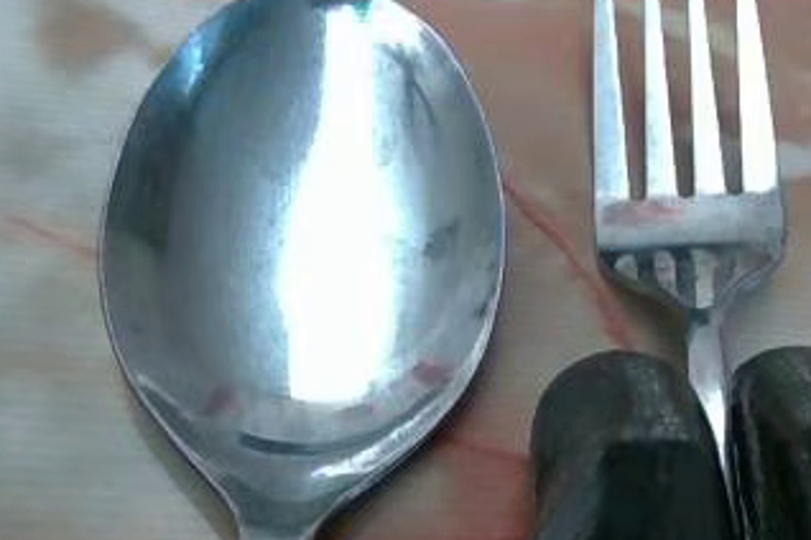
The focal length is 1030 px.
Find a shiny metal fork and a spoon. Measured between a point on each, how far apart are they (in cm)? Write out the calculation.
Shiny metal fork: at (694, 250), depth ≈ 13.5 cm
Spoon: at (304, 245), depth ≈ 12.0 cm
Gap in the image plane ≈ 4.7 cm
Depth gap = 13.5 − 12.0 = 1.5 cm
Distance = √(gap in the image plane² + depth gap²) = √(4.7² + 1.5²) = 4.9 cm
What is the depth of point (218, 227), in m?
0.121
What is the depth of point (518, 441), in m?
0.111
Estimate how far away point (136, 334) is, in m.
0.108
